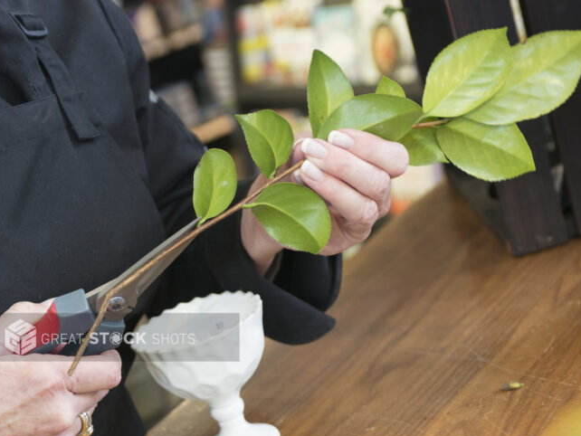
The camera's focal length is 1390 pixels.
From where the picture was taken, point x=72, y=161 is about 39 inches away.
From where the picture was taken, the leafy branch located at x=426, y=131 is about 35 inches away.
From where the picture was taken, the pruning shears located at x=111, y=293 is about 34 inches away.
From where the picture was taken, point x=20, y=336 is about 34 inches away.
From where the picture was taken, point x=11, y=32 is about 38 inches away.
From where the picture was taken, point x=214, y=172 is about 34 inches away.
